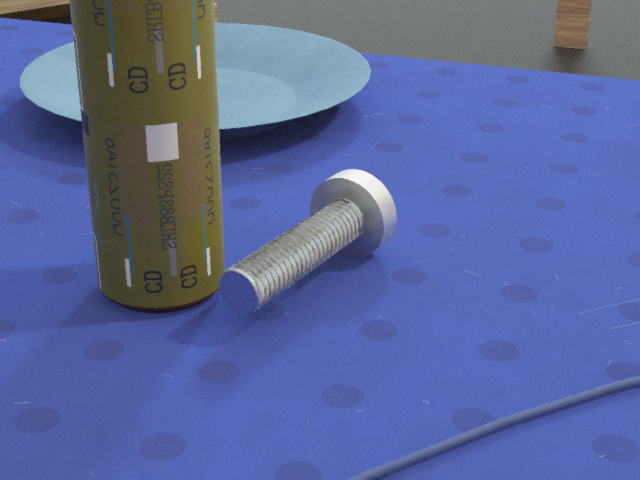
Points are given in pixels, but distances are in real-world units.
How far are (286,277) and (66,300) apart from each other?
3.74 inches

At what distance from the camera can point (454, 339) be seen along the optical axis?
429 mm

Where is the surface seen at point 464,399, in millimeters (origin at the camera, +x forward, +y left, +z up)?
(392, -51, -57)

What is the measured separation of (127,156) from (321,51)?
32.3cm

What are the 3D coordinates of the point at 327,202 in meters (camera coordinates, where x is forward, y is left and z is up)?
(0.485, -0.003, 0.017)

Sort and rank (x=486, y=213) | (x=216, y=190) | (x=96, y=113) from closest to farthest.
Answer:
1. (x=96, y=113)
2. (x=216, y=190)
3. (x=486, y=213)

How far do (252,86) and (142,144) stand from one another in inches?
11.43

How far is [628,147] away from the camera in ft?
2.005

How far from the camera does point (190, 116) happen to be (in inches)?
16.23

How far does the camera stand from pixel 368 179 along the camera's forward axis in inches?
18.78

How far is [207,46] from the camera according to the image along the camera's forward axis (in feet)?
1.346

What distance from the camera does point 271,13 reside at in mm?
3945

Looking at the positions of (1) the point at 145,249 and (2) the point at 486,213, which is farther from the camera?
(2) the point at 486,213

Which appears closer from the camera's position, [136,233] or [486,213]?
[136,233]

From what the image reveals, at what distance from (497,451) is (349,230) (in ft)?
0.446

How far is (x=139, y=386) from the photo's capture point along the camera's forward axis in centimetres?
39.9

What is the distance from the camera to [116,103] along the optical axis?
1.325 ft
